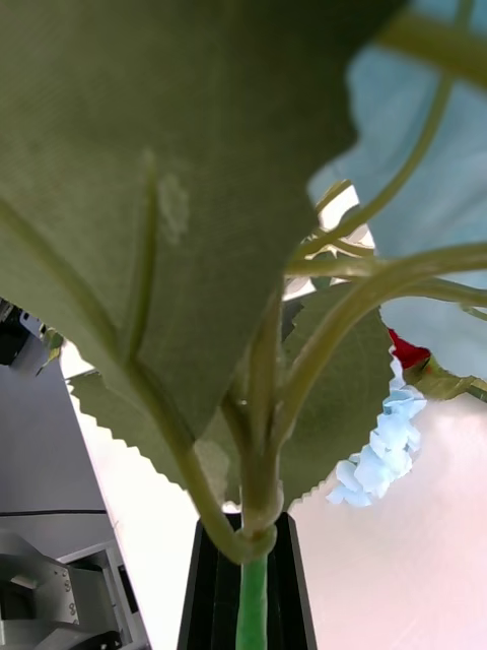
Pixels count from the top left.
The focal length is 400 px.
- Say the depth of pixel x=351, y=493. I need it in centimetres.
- Roughly 37.3 cm from the viewpoint.
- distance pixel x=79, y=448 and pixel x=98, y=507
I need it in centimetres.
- 30.5 cm
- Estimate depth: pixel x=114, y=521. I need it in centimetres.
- Its depth is about 53.8 cm.
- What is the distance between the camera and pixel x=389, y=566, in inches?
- Close to 13.3 in.
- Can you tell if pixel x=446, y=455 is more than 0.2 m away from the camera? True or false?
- True.
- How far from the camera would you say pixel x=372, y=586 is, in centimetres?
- That's 33.8 cm.
